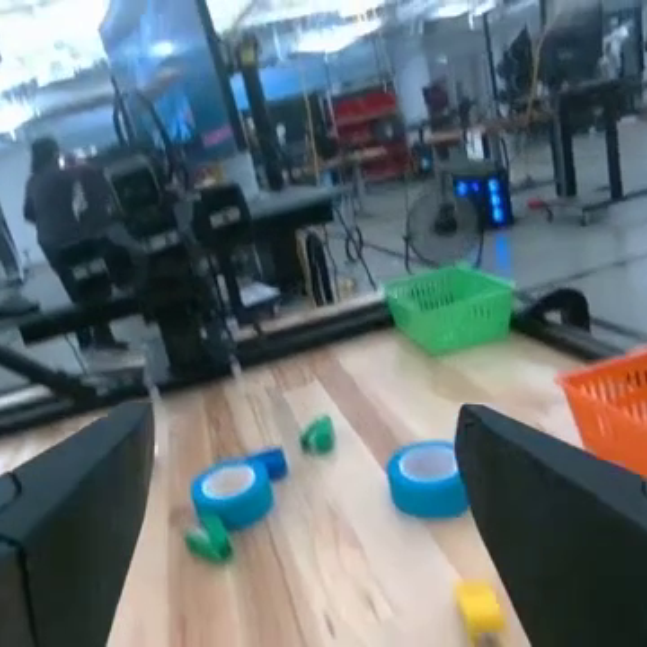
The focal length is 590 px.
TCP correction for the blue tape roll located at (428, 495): Right by 11 centimetres, then down by 19 centimetres
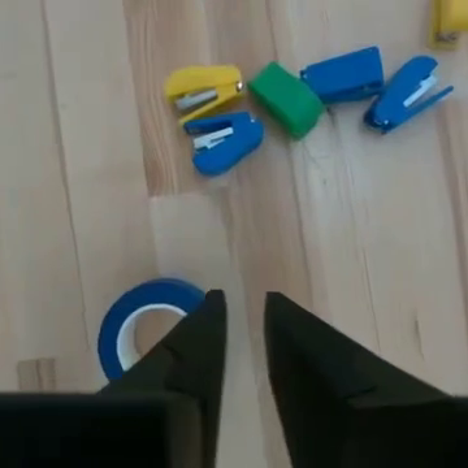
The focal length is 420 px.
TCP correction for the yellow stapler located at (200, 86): Left by 1 centimetre, then up by 5 centimetres
